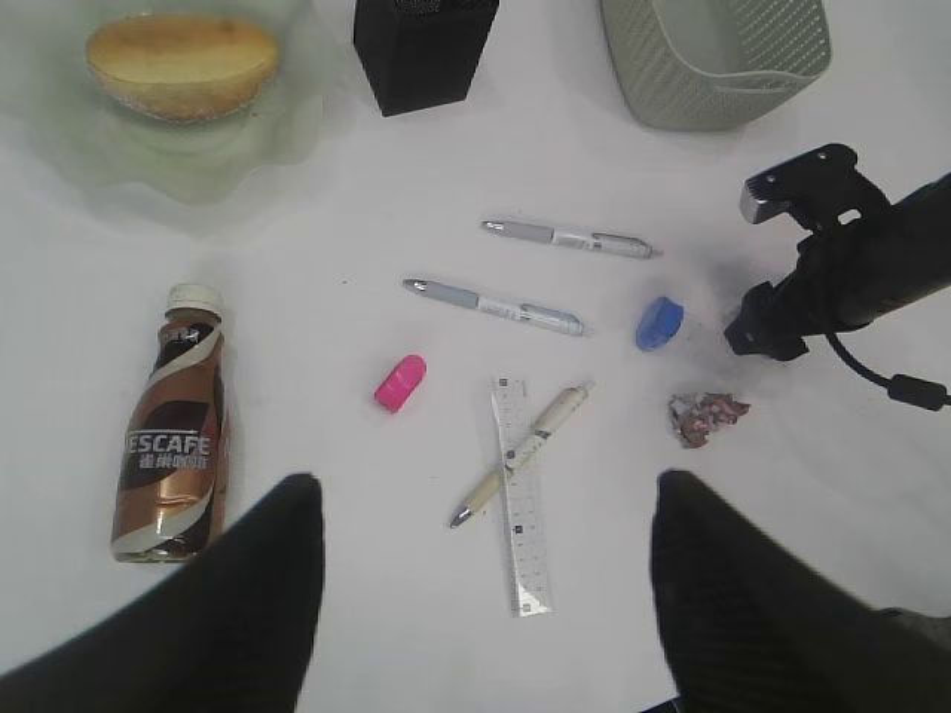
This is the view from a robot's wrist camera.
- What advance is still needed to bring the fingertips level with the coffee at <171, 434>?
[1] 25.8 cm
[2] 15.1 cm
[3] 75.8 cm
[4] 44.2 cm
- 1
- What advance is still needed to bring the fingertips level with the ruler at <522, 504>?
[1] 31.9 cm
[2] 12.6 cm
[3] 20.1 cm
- 1
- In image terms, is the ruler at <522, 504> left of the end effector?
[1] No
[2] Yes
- 1
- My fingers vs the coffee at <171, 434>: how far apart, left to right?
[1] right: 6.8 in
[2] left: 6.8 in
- 2
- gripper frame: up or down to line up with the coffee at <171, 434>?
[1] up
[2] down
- 2
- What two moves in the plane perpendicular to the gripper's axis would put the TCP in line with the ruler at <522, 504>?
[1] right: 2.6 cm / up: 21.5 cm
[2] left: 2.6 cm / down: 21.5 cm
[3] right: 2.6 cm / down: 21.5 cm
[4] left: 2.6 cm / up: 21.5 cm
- 3
